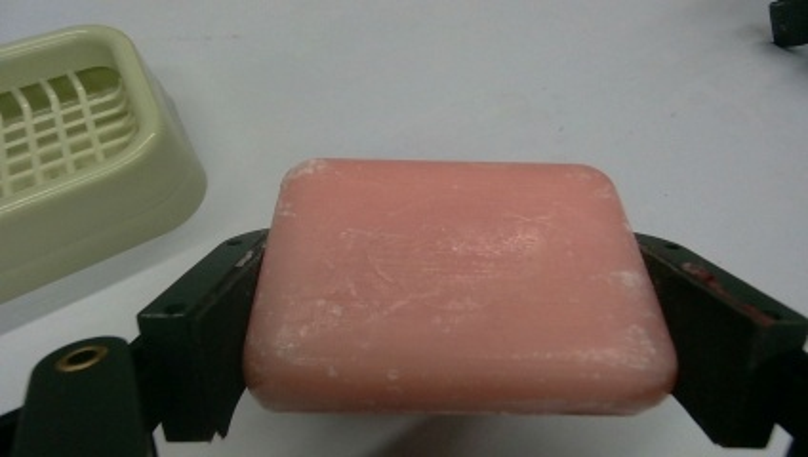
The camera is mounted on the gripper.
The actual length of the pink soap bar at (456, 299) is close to 7.0 cm.
